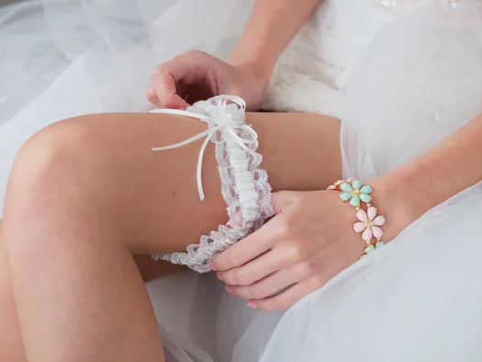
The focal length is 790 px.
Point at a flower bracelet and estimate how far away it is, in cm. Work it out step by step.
Position in the image: (362, 216)
Edges: (348, 180), (379, 247)
Size in the image = sqrt((379 - 348)^2 + (247 - 180)^2) = 74 px
Physical size ≈ 6.3 cm
Distance = focal length * physical size / size in the image = 790 * 6.3 / 74 = 67.3 cm
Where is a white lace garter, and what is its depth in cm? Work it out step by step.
Position in the image: (232, 174)
Edges: (208, 270), (228, 97)
Size in the image = sqrt((228 - 208)^2 + (270 - 97)^2) = 174 px
Physical size ≈ 14.9 cm
Distance = focal length * physical size / size in the image = 790 * 14.9 / 174 = 67.6 cm
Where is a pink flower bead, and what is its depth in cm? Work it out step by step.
Position in the image: (369, 224)
Edges: (368, 208), (371, 239)
Size in the image = sqrt((371 - 368)^2 + (239 - 208)^2) = 31 px
Physical size ≈ 2.7 cm
Distance = focal length * physical size / size in the image = 790 * 2.7 / 31 = 68.8 cm
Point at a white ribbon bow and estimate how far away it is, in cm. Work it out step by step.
Position in the image: (218, 122)
Edges: (154, 150), (245, 106)
Size in the image = sqrt((245 - 154)^2 + (150 - 106)^2) = 101 px
Physical size ≈ 8.9 cm
Distance = focal length * physical size / size in the image = 790 * 8.9 / 101 = 69.6 cm
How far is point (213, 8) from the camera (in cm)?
90.8
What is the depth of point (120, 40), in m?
0.902
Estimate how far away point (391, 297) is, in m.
0.637
